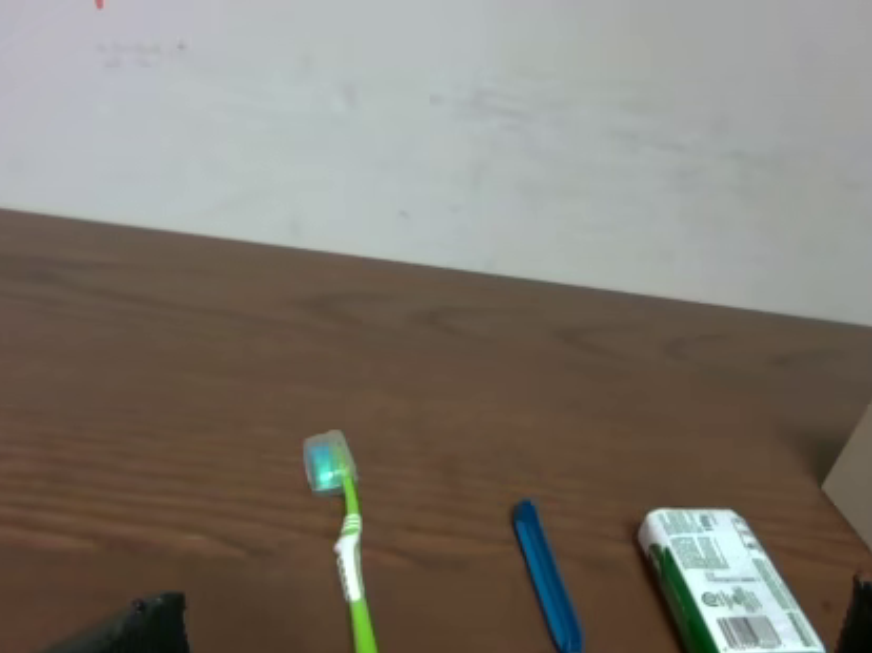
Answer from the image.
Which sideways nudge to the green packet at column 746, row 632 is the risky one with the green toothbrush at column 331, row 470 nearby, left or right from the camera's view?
left
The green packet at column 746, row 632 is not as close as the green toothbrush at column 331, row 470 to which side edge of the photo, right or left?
left
